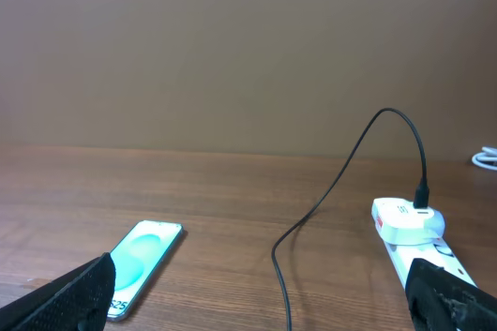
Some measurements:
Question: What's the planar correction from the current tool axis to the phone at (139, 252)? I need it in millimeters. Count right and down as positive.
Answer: (-149, 184)

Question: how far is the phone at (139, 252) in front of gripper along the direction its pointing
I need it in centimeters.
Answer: 21.7

